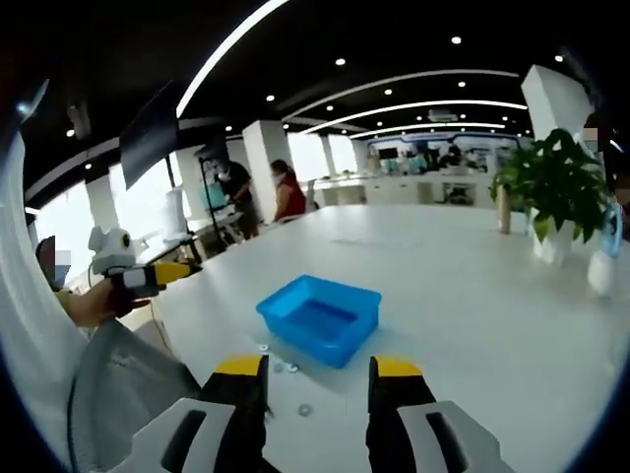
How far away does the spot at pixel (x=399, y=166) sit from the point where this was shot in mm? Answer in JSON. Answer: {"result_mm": 4268}
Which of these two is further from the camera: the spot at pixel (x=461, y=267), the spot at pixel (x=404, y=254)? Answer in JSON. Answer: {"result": "spot at pixel (x=404, y=254)"}
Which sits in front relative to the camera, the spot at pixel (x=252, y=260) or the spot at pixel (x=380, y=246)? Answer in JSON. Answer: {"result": "spot at pixel (x=380, y=246)"}
